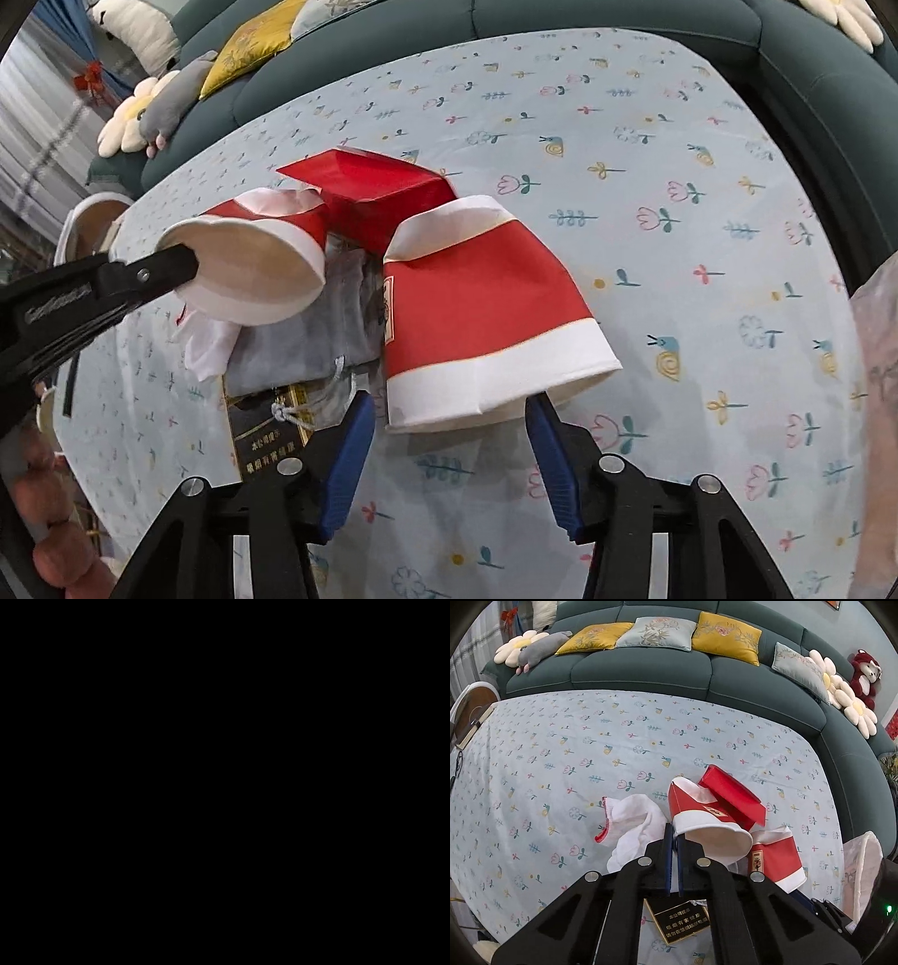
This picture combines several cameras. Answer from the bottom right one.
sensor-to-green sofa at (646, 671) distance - 0.636 meters
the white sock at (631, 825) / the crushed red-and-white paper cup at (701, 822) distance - 0.080 meters
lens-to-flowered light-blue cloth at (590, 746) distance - 0.258 meters
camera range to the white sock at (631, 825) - 0.169 meters
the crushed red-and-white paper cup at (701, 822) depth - 0.121 meters
